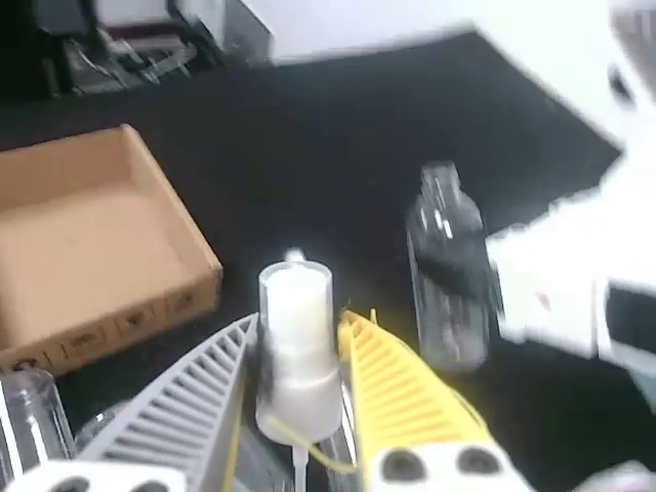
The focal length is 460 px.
Operator: What is the distance between the camera and point x=177, y=478? Use mm. Reply in plain English.
Robot: In this image, the depth of point x=177, y=478 is roughly 72 mm.
Operator: Distance of point x=202, y=54 from the lens? Use mm. Reply in plain English.
Robot: The distance from the camera to point x=202, y=54 is 1457 mm.
Operator: Camera distance of point x=89, y=232? Use mm. Reply in plain English.
Robot: The depth of point x=89, y=232 is 363 mm.
